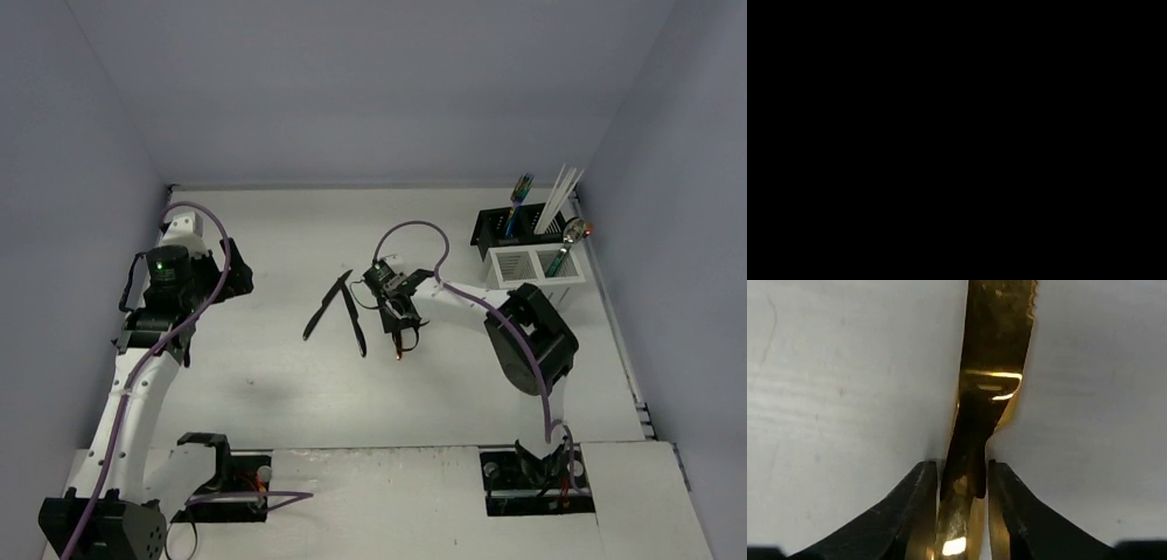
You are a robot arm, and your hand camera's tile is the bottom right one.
Along where the gripper points, the separation between its tips and the glossy gold knife @ x=1002, y=301 is 2.3 centimeters.
To center on the glossy gold knife @ x=1002, y=301, the arm must translate right.
